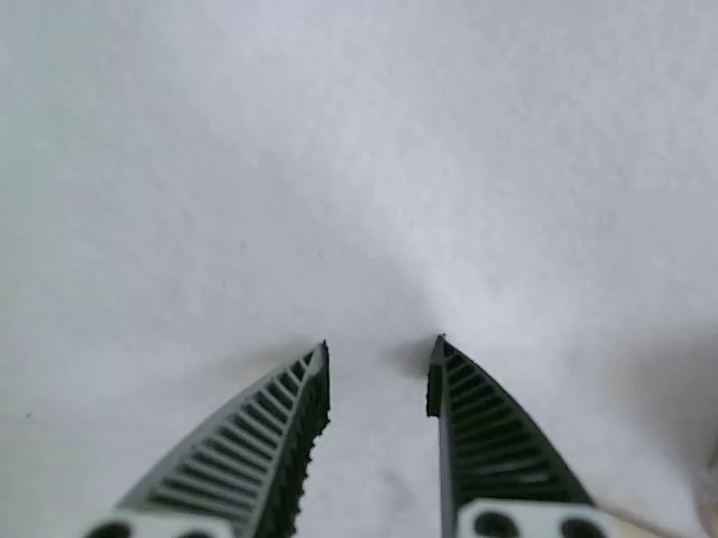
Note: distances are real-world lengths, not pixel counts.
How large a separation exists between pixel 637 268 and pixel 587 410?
0.122ft

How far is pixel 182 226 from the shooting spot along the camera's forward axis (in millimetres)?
123

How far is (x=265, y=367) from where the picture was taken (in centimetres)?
12.8

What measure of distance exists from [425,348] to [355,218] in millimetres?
36

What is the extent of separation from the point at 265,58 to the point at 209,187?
0.032m

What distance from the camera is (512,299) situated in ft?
0.402

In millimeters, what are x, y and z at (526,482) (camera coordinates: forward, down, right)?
(74, 31, 24)

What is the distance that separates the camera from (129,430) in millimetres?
133

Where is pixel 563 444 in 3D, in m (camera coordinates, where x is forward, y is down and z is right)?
(0.128, 0.044, 0.051)

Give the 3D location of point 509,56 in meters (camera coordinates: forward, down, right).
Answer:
(0.114, -0.048, 0.034)

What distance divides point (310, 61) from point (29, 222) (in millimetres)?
78

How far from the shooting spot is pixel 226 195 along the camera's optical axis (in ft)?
0.396

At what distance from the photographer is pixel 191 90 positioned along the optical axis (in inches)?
4.61

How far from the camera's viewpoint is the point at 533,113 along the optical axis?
11.5 centimetres

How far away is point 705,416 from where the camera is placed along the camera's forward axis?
126mm

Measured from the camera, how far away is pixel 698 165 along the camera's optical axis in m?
0.116

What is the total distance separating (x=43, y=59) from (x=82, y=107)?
0.045 feet

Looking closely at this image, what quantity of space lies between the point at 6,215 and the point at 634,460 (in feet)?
0.548
